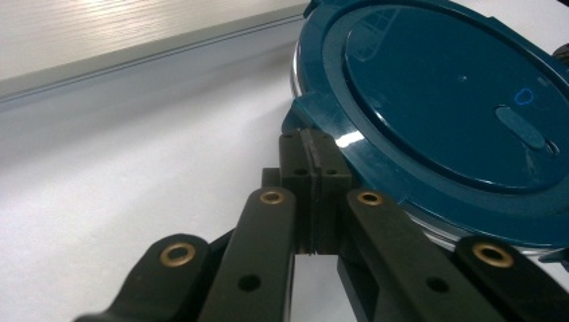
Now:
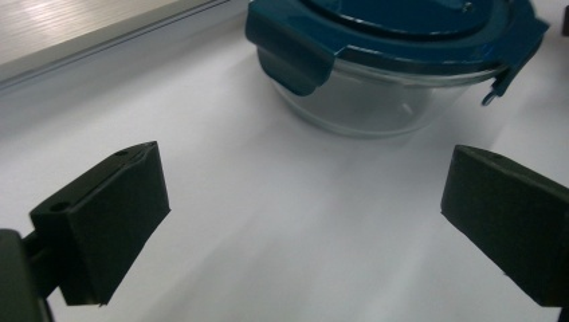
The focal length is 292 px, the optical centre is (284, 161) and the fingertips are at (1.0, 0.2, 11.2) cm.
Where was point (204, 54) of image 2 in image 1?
[229, 95]
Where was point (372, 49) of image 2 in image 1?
[437, 213]
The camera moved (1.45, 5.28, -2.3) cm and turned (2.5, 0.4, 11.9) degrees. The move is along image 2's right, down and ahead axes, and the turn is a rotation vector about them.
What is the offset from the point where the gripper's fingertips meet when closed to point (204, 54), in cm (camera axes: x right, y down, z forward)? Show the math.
In image 1: (229, 95)
Lens distortion: small
Corrected for the turn = (229, 95) rotated by (-2.5, -0.4, -11.9) degrees = (216, 121)
Parallax in y = 121 − 54 = 67 px
Pixels from centre = 121 − 161 = -40 px
Depth = (focal length × move down − pixels from centre × move ahead) ÷ parallax = (292 × 5.28 − (-40) × (-2.3)) ÷ 67 = (1541.76 − 92) ÷ 67 = 1449.76 ÷ 67 = 21.6 cm
Right of the camera = (x − centre x) × depth ÷ focal length = (204 − 284) × 21.6 ÷ 292 = -5.9 cm
Down from the camera = (y − centre y) × depth ÷ focal length = (54 − 161) × 21.6 ÷ 292 = -7.9 cm
From the fingertips = (right, down, depth) − fingertips = (-5.9, -7.9, 21.6) − (1.0, 0.2, 11.2) = (-6.9, -8.1, 10.4) cm
Between the fingers? no
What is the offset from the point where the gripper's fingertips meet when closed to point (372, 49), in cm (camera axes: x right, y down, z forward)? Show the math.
In image 1: (437, 213)
Lens distortion: small
Corrected for the turn = (437, 213) rotated by (-2.5, -0.4, -11.9) degrees = (444, 193)
Parallax in y = 193 − 49 = 144 px
Pixels from centre = 193 − 161 = 32 px
Depth = (focal length × move down − pixels from centre × move ahead) ÷ parallax = (292 × 5.28 − 32 × (-2.3)) ÷ 144 = (1541.76 − (-73.6)) ÷ 144 = 1615.36 ÷ 144 = 11.2 cm
Right of the camera = (x − centre x) × depth ÷ focal length = (372 − 284) × 11.2 ÷ 292 = 3.4 cm
Down from the camera = (y − centre y) × depth ÷ focal length = (49 − 161) × 11.2 ÷ 292 = -4.3 cm
From the fingertips = (right, down, depth) − fingertips = (3.4, -4.3, 11.2) − (1.0, 0.2, 11.2) = (2.4, -4.5, 0.0) cm
Between the fingers? no
